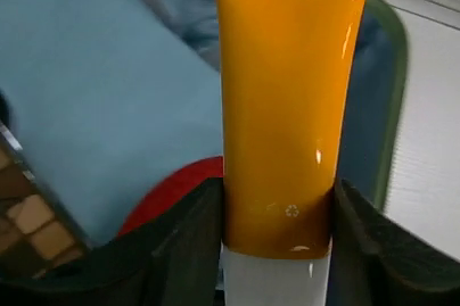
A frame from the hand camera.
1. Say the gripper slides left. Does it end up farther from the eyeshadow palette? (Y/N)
N
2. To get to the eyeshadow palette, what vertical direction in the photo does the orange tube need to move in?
Down
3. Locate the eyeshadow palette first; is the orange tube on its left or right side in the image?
Right
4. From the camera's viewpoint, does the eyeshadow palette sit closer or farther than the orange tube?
Farther
